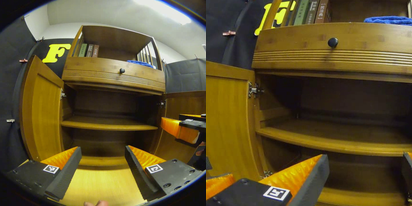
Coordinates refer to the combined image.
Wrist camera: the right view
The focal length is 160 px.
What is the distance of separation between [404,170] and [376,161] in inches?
29.83

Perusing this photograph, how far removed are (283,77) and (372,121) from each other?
485mm

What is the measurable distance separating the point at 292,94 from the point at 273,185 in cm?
66.2

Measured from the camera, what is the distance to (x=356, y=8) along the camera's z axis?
0.693 metres

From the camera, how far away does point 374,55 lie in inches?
12.60

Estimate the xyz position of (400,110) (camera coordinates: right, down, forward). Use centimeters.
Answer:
(44.5, 5.4, 65.6)

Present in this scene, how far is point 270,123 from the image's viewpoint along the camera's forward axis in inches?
23.66

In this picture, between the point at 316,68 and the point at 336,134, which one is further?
the point at 336,134

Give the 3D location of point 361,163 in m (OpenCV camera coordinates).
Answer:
(0.269, 0.402, 0.779)

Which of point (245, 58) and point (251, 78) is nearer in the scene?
point (251, 78)

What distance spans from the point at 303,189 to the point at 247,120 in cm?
42.7

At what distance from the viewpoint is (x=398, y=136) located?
476 millimetres

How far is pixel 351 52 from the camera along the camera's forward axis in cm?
34.2

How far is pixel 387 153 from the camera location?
358mm

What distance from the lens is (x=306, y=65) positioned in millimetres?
387

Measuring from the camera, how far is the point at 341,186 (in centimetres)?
61.3

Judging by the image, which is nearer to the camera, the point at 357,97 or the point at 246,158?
the point at 246,158
